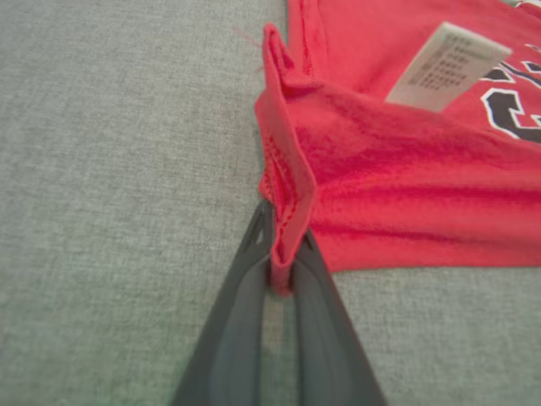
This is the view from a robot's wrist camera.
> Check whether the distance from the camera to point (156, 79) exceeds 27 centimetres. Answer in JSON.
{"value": false}
